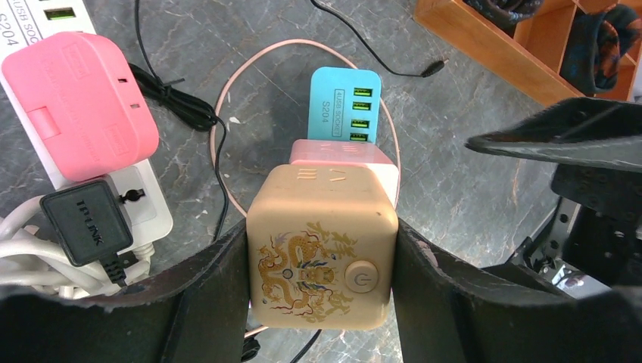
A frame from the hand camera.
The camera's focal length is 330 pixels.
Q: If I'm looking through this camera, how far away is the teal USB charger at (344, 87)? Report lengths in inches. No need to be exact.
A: 9
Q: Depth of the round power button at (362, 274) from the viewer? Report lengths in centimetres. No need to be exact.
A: 12
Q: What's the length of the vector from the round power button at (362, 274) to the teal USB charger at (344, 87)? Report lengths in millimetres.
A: 141
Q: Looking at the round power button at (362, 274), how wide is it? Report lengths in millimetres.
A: 12
